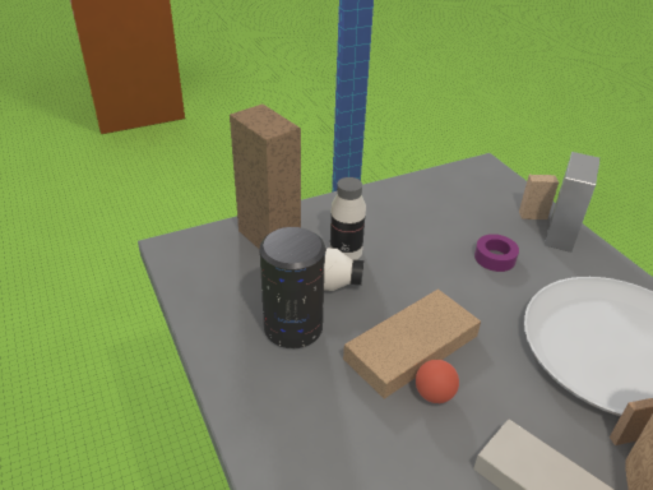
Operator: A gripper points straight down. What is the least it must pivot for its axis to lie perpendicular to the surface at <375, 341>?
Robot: approx. 0°
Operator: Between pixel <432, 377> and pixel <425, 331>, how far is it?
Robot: approx. 75 millimetres
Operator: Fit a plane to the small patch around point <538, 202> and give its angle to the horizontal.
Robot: approx. 90°
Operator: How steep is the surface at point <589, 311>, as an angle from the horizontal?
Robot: approx. 0°
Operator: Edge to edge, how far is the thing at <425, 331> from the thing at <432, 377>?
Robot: approx. 6 millimetres
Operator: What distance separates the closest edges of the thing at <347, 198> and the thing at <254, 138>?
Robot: approx. 38 millimetres
